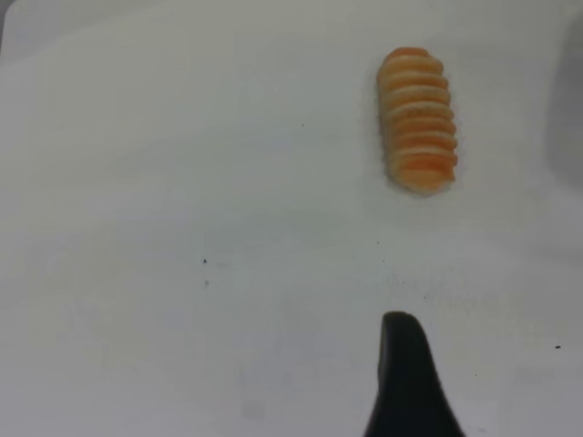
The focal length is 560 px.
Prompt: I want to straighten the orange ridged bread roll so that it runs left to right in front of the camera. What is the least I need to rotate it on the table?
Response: About 89°.

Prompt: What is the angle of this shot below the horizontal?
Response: About 65°.

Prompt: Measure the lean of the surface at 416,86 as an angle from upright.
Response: About 84°.

